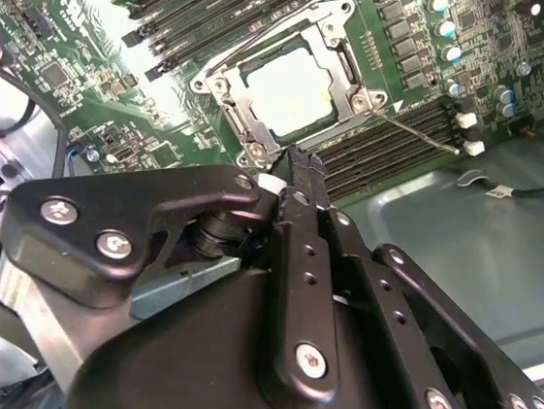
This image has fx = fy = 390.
range to the green motherboard located at column 79, row 69 (inches): 8.8
deeper object, the cpu cover located at column 249, row 118 vs the spot at column 476, row 331: cpu cover located at column 249, row 118
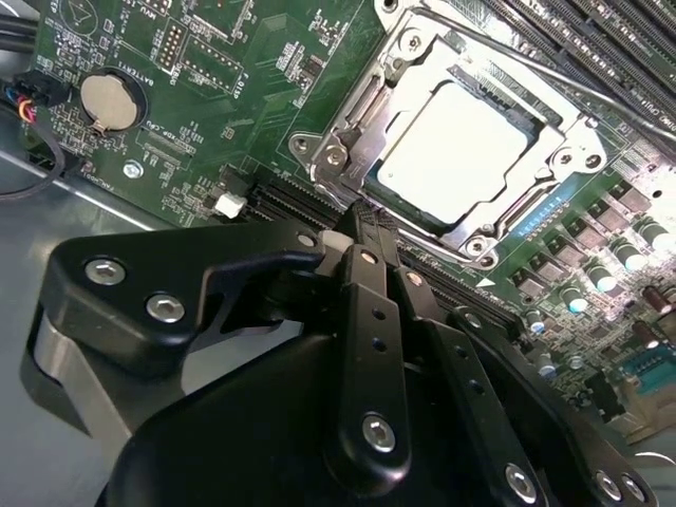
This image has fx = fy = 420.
range to the cpu cover located at column 354, row 117 (inches): 5.7
deeper object, the spot at column 368, row 246 vs the motherboard located at column 211, row 117: motherboard located at column 211, row 117
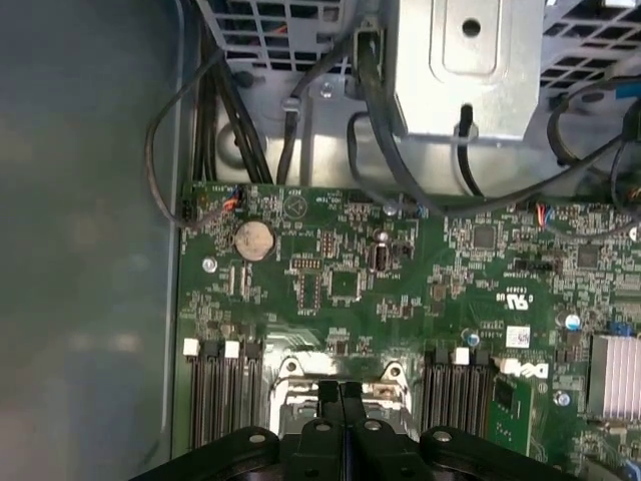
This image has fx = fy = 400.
range to the motherboard located at column 341, row 291 (inches): 8.4
deeper object, the spot at column 250, row 190 vs the spot at column 43, row 359: spot at column 250, row 190
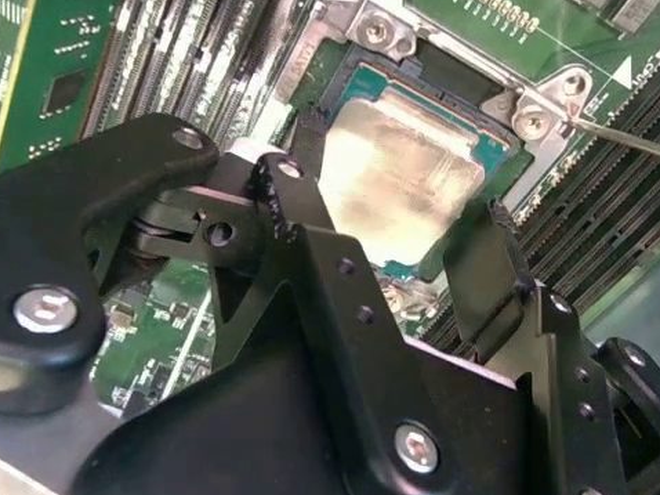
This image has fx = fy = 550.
range to the spot at column 608, row 427 (inches): 3.3
deeper object, the spot at column 547, row 437 vs the spot at column 207, row 68: spot at column 207, row 68
